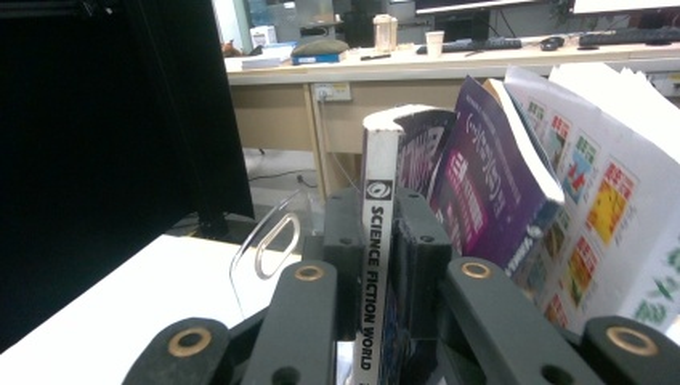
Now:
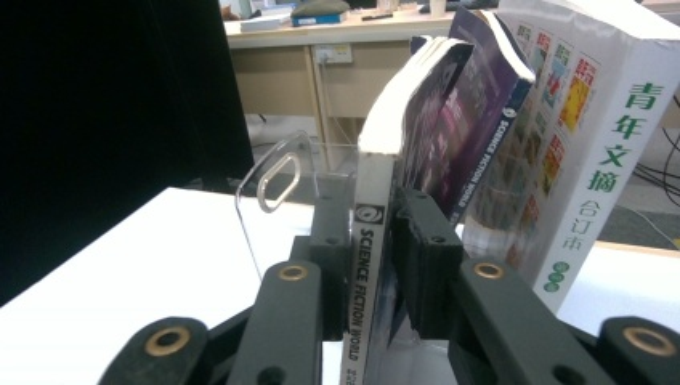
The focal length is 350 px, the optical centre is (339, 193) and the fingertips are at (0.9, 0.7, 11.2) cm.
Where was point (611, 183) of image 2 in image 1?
[661, 317]
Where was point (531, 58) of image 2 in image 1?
[546, 140]
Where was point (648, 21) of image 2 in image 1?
out of view
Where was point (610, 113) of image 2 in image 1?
[659, 244]
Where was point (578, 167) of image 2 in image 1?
[619, 293]
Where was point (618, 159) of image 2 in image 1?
[670, 294]
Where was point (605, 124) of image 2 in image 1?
[653, 254]
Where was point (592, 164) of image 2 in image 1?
[638, 293]
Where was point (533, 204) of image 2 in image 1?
[558, 307]
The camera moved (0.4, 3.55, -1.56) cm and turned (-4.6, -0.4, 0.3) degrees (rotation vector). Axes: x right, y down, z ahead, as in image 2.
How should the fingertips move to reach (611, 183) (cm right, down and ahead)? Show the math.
In image 1: (661, 317)
Lens distortion: small
Without the rotation = (661, 317) rotated by (4.6, 0.4, -0.3) degrees = (658, 285)
Shift in y = 285 - 183 = 102 px
Pixels from centre = 285 - 193 = 92 px
Depth = (focal length × move down - pixels from centre × move ahead) / shift = (350 × 3.55 - 92 × (-1.56)) / 102 = (1242.5 - (-143.52)) / 102 = 1386.02 / 102 = 13.6 cm
Right of the camera = (x - centre x) × depth / focal length = (611 - 339) × 13.6 / 350 = 10.6 cm
Down from the camera = (y - centre y) × depth / focal length = (183 - 193) × 13.6 / 350 = -0.4 cm
From the fingertips = (right, down, depth) - fingertips = (10.6, -0.4, 13.6) - (0.9, 0.7, 11.2) = (9.7, -1.1, 2.4) cm
Between the fingers? no
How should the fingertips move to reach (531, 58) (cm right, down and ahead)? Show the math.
In image 1: (546, 140)
Lens distortion: small
Without the rotation = (546, 140) rotated by (4.6, 0.4, -0.3) degrees = (552, 109)
Shift in y = 109 - 58 = 51 px
Pixels from centre = 109 - 193 = -84 px
Depth = (focal length × move down - pixels from centre × move ahead) / shift = (350 × 3.55 - (-84) × (-1.56)) / 51 = (1242.5 - 131.04) / 51 = 1111.46 / 51 = 21.8 cm
Right of the camera ≈ 12.1 cm
Down from the camera ≈ -8.5 cm
From the fingertips = (right, down, depth) - fingertips = (12.1, -8.5, 21.8) - (0.9, 0.7, 11.2) = (11.2, -9.2, 10.6) cm
Between the fingers? no
